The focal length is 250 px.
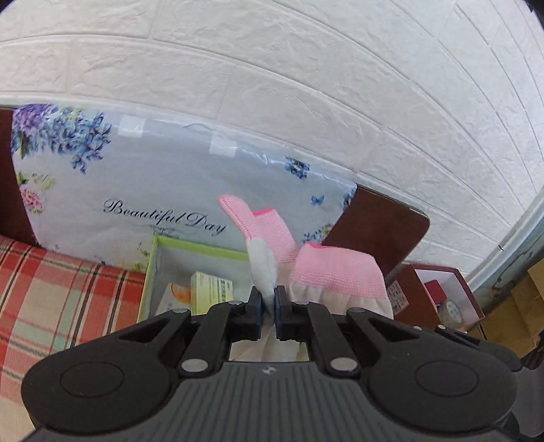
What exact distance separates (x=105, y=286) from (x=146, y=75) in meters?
0.309

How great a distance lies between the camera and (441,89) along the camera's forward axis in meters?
0.248

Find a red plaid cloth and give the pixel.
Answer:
(51, 289)

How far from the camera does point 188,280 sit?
38.6cm

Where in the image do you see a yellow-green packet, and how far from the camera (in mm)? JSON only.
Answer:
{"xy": [210, 291], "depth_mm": 363}

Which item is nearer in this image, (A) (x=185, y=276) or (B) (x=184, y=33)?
(B) (x=184, y=33)

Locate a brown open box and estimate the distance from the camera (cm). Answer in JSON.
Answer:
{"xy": [418, 297], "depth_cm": 46.1}

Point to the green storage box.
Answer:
(160, 261)

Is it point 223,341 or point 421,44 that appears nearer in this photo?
point 223,341

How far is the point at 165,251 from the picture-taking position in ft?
1.157

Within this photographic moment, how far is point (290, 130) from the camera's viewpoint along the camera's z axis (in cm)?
28.3

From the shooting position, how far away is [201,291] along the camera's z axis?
0.353 meters

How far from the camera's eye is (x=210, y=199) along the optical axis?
0.307m

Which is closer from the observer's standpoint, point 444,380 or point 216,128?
point 444,380

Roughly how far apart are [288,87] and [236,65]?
0.062 metres

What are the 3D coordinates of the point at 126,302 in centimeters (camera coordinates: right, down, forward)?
(-21.6, 11.1, 33.3)

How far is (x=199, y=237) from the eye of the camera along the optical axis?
348 mm

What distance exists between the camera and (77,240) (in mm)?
319

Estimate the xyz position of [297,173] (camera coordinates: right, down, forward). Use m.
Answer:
(0.036, -0.068, 0.301)

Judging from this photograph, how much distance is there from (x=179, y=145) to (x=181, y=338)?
0.746 feet

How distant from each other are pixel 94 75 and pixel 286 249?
0.909 ft
